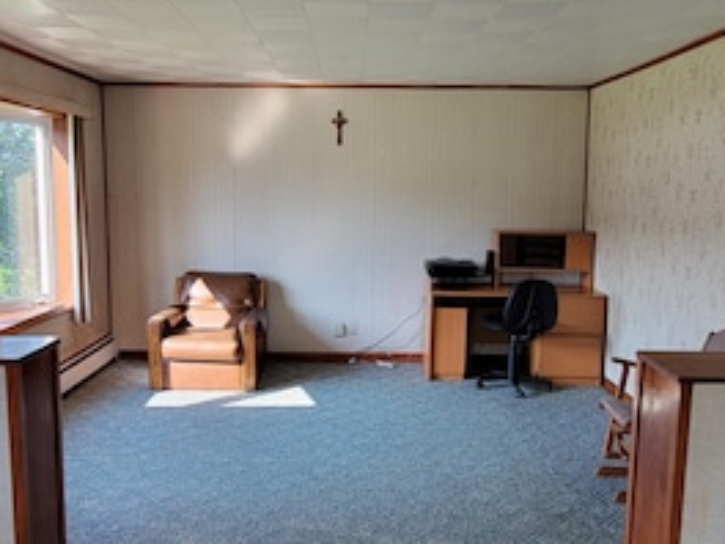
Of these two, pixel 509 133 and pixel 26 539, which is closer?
pixel 26 539

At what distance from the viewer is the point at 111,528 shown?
271 cm

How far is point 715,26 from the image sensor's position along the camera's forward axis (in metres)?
3.28

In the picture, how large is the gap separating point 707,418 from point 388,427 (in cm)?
250

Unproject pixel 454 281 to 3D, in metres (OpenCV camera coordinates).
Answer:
(0.71, 0.07, 5.07)

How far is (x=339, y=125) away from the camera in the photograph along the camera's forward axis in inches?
206

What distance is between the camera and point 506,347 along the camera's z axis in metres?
5.32

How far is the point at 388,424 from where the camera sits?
13.1 feet

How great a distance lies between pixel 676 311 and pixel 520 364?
1.53 meters

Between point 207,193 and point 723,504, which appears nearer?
point 723,504

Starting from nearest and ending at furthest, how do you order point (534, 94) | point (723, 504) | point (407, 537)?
point (723, 504), point (407, 537), point (534, 94)

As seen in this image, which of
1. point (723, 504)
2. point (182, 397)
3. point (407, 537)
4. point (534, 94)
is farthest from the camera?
point (534, 94)

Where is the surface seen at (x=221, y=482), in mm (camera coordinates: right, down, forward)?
(-693, 1023, 3150)

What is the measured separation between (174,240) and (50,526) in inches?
145

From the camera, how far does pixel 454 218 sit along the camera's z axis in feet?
17.7

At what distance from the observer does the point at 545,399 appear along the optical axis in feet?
14.8

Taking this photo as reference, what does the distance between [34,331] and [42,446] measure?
2641mm

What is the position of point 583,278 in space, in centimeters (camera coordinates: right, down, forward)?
(176, 5, 523)

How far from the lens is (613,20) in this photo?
3163mm

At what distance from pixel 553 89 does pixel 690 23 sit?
205 centimetres

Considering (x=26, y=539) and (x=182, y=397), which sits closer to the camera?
(x=26, y=539)

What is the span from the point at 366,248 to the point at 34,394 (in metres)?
3.84

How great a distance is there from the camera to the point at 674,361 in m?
1.73
